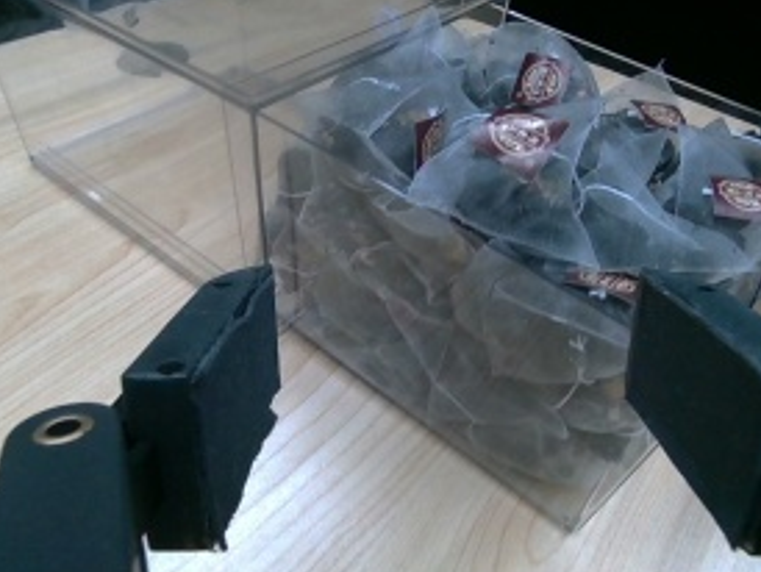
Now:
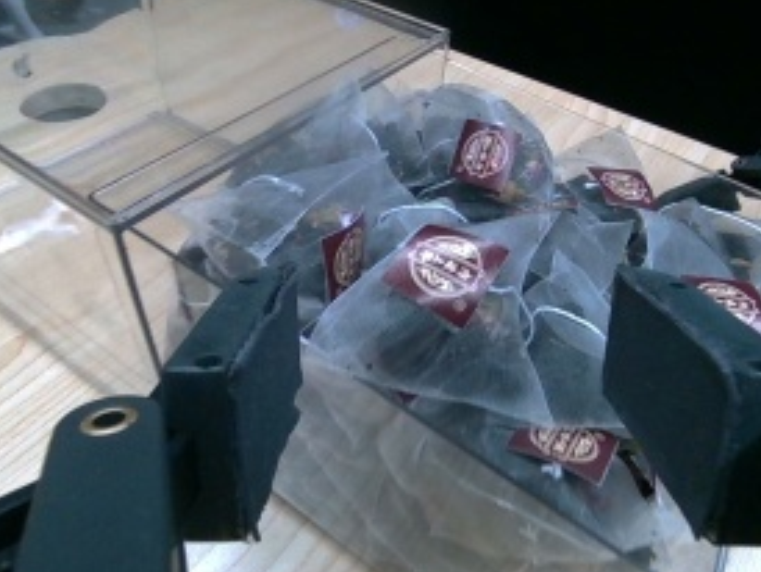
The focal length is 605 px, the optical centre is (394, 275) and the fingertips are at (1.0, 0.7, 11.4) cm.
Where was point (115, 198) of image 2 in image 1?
[250, 87]
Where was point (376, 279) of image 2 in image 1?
[461, 145]
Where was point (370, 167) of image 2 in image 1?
[450, 78]
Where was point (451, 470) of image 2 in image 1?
[515, 298]
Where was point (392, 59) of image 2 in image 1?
[462, 5]
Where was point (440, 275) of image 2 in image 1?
[514, 139]
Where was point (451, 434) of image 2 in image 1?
[519, 260]
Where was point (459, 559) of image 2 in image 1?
[513, 396]
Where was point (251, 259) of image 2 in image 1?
[356, 139]
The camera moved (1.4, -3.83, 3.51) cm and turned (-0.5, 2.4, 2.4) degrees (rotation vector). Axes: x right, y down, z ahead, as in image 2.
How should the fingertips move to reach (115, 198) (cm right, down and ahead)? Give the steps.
In image 1: (250, 87)
Lens distortion: small
With the camera's turn undone = (250, 87) rotated by (0.5, -2.4, -2.4) degrees = (214, 86)
Disparity in y = 86 - 198 = -112 px
Pixels from centre = 86 - 275 = -189 px
Depth = (focal length × move down - pixels from centre × move ahead) / disparity = (605 × (-3.83) - (-189) × 3.51) / (-112) = (-2317.15 - (-663.39)) / (-112) = -1653.76 / (-112) = 14.8 cm
Right of the camera = (x - centre x) × depth / focal length = (115 - 394) × 14.8 / 605 = -6.8 cm
Down from the camera = (y - centre y) × depth / focal length = (198 - 275) × 14.8 / 605 = -1.9 cm
From the fingertips = (right, down, depth) - fingertips = (-6.8, -1.9, 14.8) - (1.0, 0.7, 11.4) = (-7.8, -2.6, 3.4) cm
Between the fingers? no
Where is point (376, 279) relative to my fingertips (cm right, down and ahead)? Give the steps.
In image 1: (461, 145)
Lens distortion: small
With the camera's turn undone = (461, 145) rotated by (0.5, -2.4, -2.4) degrees = (430, 138)
Disparity in y = 138 - 279 = -141 px
Pixels from centre = 138 - 275 = -137 px
Depth = (focal length × move down - pixels from centre × move ahead) / disparity = (605 × (-3.83) - (-137) × 3.51) / (-141) = (-2317.15 - (-480.87)) / (-141) = -1836.28 / (-141) = 13.0 cm
Right of the camera = (x - centre x) × depth / focal length = (376 - 394) × 13.0 / 605 = -0.4 cm
Down from the camera = (y - centre y) × depth / focal length = (279 - 275) × 13.0 / 605 = 0.1 cm
From the fingertips = (right, down, depth) - fingertips = (-0.4, 0.1, 13.0) - (1.0, 0.7, 11.4) = (-1.4, -0.6, 1.6) cm
Between the fingers? no
